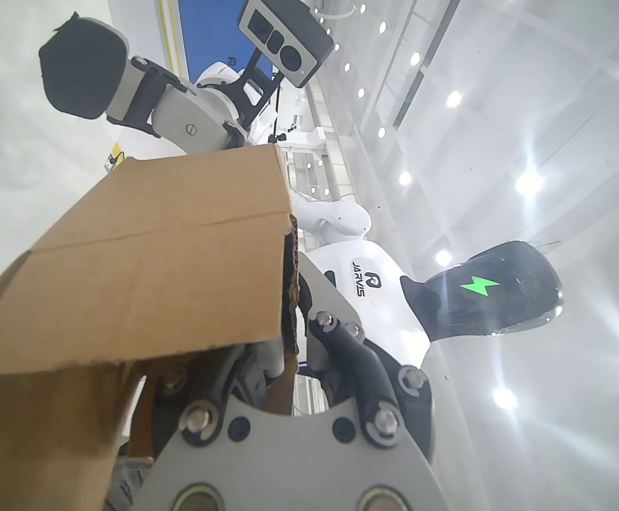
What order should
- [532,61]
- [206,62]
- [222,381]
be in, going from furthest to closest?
[532,61], [206,62], [222,381]

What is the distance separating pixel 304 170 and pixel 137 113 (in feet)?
21.409

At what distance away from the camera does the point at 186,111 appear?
0.177 metres

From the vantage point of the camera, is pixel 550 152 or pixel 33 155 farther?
pixel 550 152

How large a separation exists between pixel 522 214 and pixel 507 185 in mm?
470

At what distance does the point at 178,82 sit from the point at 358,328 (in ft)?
0.678

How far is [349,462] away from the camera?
5.2 cm

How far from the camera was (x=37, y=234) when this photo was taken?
0.297 metres

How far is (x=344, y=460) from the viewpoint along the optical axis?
5.2 centimetres

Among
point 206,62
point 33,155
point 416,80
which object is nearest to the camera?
point 33,155

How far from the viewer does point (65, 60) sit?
0.118m

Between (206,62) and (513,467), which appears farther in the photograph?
(513,467)

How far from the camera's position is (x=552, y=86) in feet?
9.508

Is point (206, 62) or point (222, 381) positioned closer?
point (222, 381)

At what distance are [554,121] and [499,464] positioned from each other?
4589 mm

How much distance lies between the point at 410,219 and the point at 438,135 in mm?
1559

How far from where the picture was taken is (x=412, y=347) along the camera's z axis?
1.497ft

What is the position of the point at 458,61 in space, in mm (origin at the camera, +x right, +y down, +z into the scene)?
(2440, -3163, 3921)

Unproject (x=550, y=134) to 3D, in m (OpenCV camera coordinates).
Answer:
(3.039, -1.523, 3.008)

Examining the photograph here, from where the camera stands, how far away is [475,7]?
11.580ft

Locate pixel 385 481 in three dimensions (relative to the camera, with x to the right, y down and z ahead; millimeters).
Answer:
(16, 47, 49)

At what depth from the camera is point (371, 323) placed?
419 millimetres

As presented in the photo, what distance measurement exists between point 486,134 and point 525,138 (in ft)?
1.818
